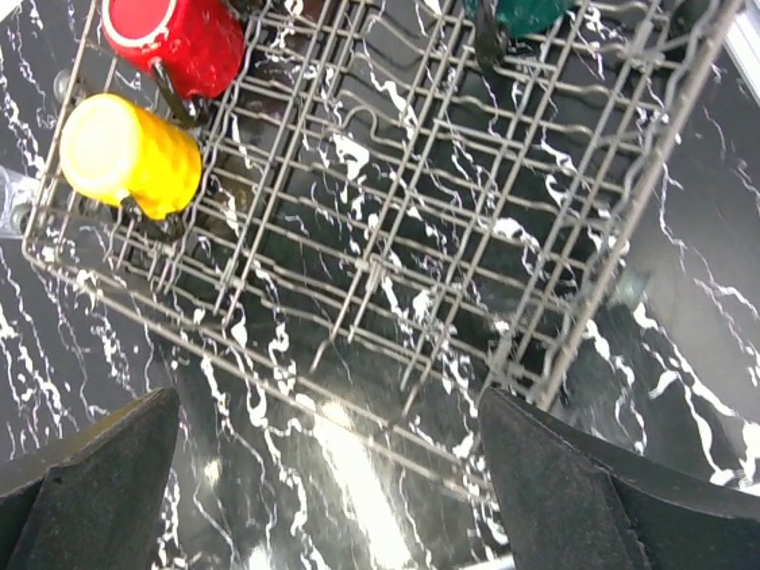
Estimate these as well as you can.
**Question:** Give an estimate of the distance between the yellow mug at (122, 151) and the red mug at (188, 41). Use centimetres.
**Answer:** 10.2 centimetres

**Question:** How wide must the gripper open to fit around the yellow mug at (122, 151), in centimetres?
**Answer:** 8.0 centimetres

